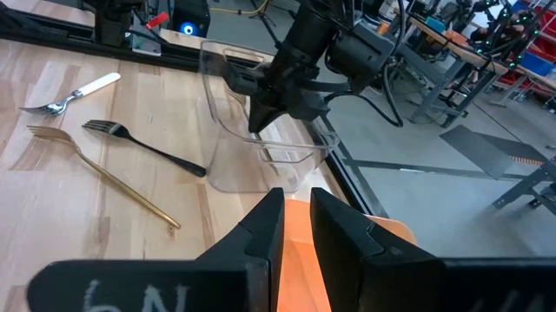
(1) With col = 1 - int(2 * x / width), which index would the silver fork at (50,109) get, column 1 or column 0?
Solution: Column 1
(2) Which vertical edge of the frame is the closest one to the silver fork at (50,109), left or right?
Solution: Left
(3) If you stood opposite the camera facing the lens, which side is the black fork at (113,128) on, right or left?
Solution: Right
